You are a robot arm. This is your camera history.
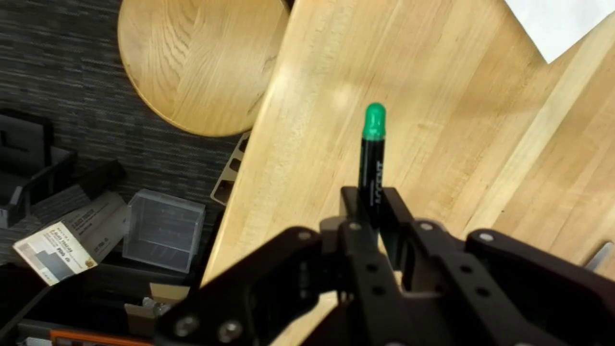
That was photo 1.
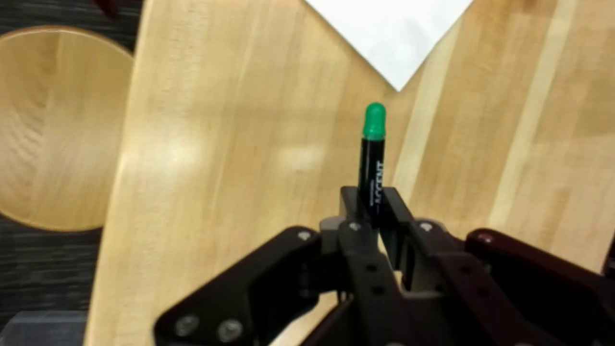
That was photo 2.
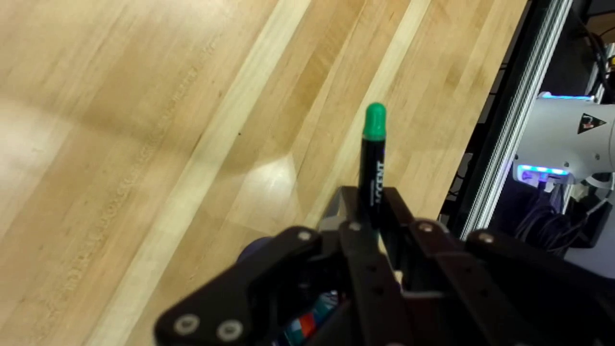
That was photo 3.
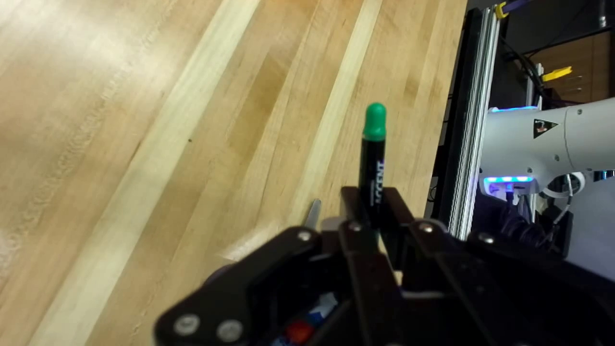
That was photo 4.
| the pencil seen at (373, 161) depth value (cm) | 15 |
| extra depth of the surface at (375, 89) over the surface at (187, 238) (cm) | 16 |
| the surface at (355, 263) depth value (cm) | 10 |
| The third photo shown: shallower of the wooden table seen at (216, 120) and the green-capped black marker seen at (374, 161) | green-capped black marker |
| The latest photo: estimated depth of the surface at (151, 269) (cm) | 23 |
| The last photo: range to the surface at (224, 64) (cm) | 28 |
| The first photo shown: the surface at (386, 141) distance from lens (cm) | 37 |
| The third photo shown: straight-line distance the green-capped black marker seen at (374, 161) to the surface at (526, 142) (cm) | 62 |
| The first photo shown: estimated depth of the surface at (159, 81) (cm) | 68 |
